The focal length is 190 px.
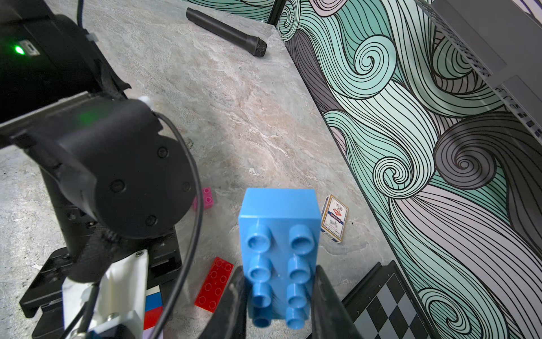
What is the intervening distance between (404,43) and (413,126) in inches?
7.28

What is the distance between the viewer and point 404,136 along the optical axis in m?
0.487

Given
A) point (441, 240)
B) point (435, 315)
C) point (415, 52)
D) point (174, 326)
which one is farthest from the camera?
point (435, 315)

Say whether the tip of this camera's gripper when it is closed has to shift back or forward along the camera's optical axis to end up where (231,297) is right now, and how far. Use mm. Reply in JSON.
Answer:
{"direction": "back", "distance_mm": 28}

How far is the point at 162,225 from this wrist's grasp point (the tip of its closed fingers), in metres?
0.080

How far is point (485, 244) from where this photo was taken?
40.4 cm

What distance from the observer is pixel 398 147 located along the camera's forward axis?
502mm

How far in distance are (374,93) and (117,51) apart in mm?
619

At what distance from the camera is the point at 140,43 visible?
435 mm

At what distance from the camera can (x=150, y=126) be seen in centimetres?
10.9

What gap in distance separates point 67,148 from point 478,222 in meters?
0.627

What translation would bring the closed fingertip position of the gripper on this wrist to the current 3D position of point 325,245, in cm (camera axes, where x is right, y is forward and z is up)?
(10.8, 32.7, -11.0)

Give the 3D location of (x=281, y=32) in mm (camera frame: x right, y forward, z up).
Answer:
(18, 746, 492)

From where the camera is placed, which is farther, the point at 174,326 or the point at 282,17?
the point at 282,17

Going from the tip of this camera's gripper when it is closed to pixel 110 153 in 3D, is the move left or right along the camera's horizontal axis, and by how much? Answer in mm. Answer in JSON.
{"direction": "left", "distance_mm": 83}

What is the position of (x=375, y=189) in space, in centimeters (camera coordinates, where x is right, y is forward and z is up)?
(29.4, 56.7, -6.3)

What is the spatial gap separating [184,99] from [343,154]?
0.478m

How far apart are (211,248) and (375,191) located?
477 millimetres

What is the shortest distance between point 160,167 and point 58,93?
0.312 ft

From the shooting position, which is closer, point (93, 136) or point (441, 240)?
point (93, 136)

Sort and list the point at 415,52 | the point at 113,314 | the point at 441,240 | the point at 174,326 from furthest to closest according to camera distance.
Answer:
the point at 441,240, the point at 415,52, the point at 174,326, the point at 113,314

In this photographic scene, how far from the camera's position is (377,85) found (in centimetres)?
51.4

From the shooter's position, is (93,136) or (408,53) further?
(408,53)

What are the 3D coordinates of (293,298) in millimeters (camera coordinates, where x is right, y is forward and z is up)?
(7, 74, -47)

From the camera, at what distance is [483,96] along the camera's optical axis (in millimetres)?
364

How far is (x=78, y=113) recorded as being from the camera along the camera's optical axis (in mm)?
94

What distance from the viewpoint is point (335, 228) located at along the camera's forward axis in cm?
43.4
